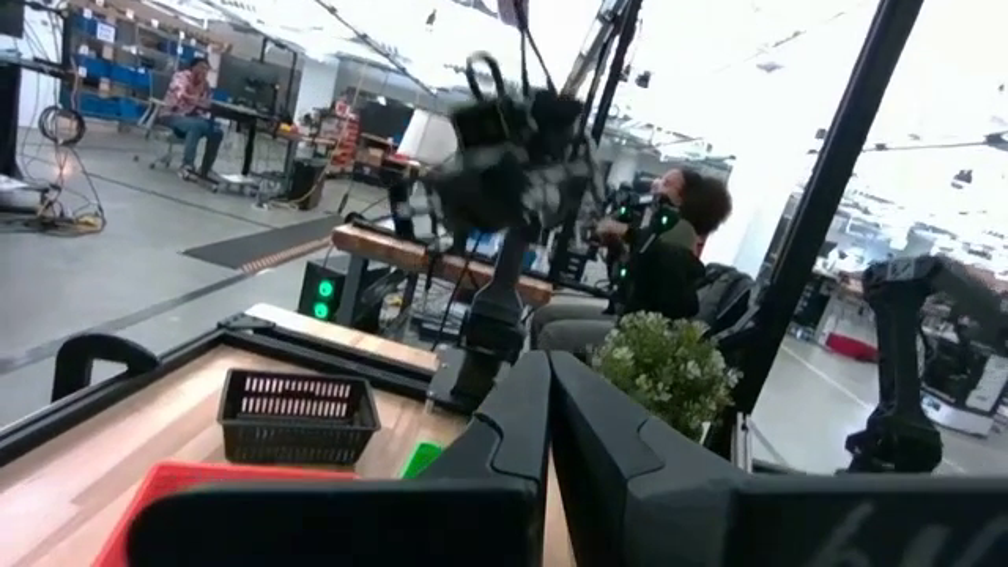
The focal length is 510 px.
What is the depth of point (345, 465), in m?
0.548
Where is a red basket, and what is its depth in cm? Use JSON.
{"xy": [163, 474], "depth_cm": 39.1}
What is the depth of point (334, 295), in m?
2.449
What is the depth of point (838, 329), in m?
4.836
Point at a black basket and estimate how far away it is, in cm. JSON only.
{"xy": [274, 410], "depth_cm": 58.6}
